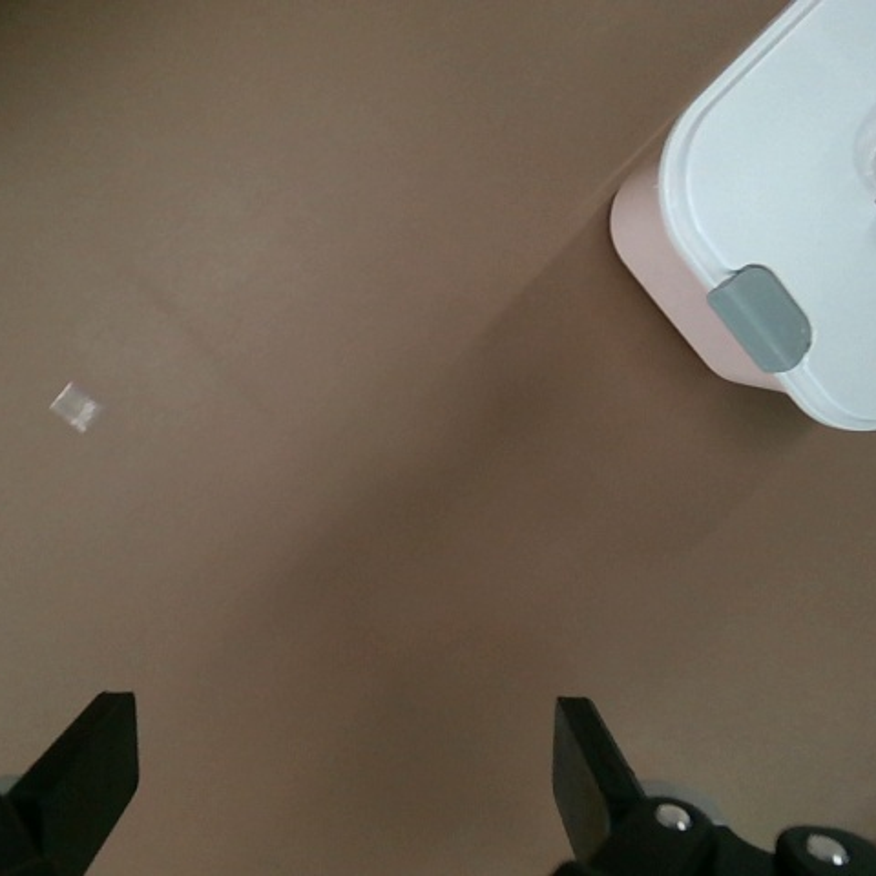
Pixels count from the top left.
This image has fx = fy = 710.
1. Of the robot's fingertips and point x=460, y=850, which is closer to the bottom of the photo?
Point x=460, y=850 is nearer the bottom of the photo than the robot's fingertips.
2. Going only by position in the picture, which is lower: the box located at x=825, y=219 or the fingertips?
The fingertips are lower in the picture.
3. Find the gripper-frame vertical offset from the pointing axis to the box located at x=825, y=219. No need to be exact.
You'd move 17 cm up.
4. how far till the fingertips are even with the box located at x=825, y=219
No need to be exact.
Around 25 cm to go.
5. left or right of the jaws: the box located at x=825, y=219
For the box located at x=825, y=219, it's right.
